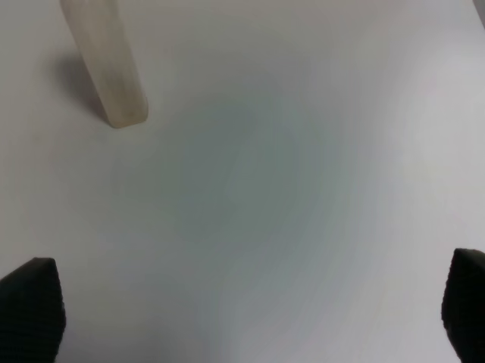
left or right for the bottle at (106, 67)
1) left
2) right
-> 1)
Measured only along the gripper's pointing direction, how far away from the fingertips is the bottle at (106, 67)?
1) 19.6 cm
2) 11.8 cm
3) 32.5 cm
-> 3)
